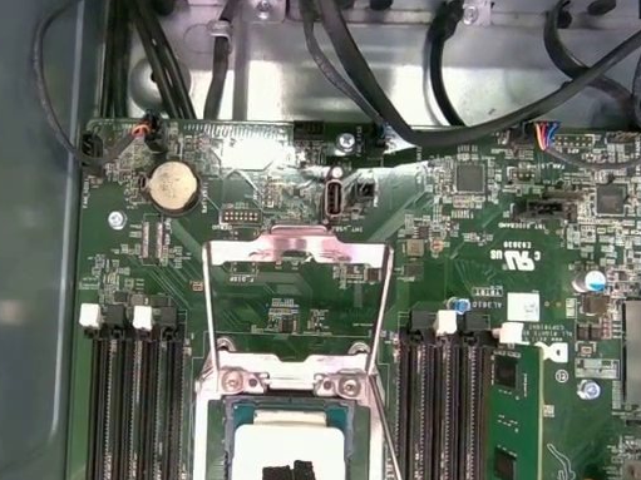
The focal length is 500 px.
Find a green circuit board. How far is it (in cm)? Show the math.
Location: (496, 228)
Edges: (74, 344), (622, 351)
Size in pixels = √((622 − 74)² + (351 − 344)²) = 548 px
Actual size ≈ 22.3 cm
Distance from the camera = focal length × actual size / size in pixels = 500 × 22.3 / 548 = 20.3 cm
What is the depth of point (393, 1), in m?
0.221
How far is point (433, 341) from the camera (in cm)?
19.6
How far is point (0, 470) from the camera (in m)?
0.159
